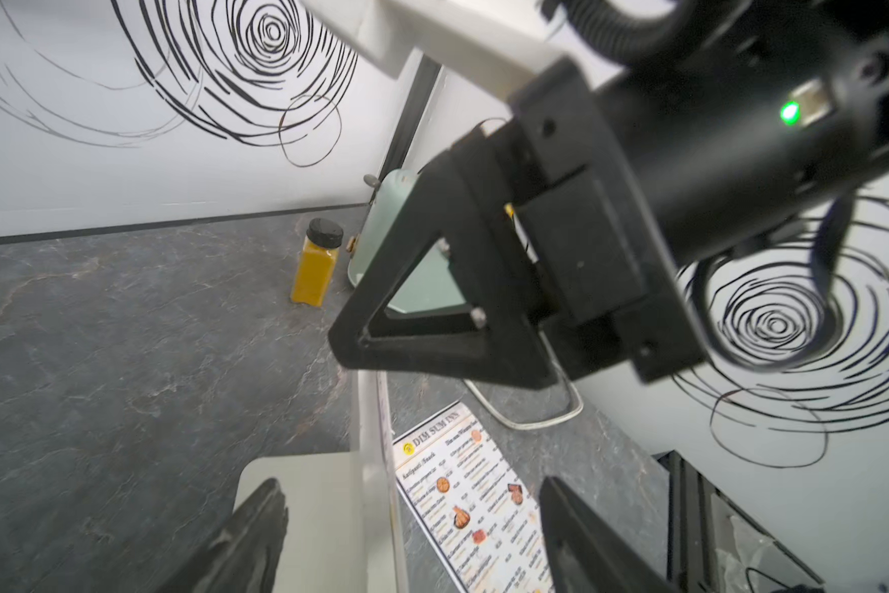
**Determine the lateral and vertical displacement of the end effector required to align it with the menu in the end effector's frame. I need it in cm. Reply in plain English.**
Move 6.5 cm right and 25.9 cm down to align with the menu.

**Please find the distance between the yellow spice bottle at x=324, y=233 and the gripper's fingertips. I need it in cm. Reply in plain English.**
The yellow spice bottle is 34.3 cm away.

**Robot self-check: advance 39 cm in gripper direction; still short of the menu? Reply YES or NO.**
NO.

